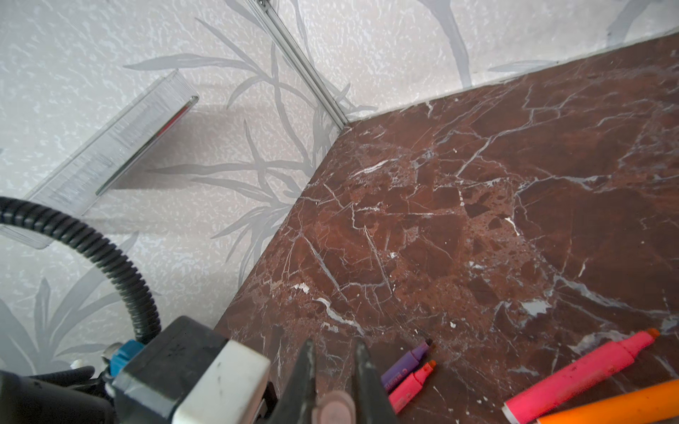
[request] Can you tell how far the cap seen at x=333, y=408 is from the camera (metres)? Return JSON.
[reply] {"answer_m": 0.065}
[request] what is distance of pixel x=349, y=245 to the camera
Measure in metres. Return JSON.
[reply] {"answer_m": 0.442}
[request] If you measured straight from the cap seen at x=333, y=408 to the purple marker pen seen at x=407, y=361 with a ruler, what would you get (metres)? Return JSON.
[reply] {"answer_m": 0.237}
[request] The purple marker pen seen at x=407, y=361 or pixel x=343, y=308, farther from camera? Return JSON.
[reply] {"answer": "pixel x=343, y=308"}
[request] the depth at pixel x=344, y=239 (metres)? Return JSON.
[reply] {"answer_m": 0.459}
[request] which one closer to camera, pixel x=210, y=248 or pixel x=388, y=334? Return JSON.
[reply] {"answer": "pixel x=388, y=334"}
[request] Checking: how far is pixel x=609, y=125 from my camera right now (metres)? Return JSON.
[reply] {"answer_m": 0.280}
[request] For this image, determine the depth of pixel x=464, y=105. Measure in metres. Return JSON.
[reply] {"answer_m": 0.458}
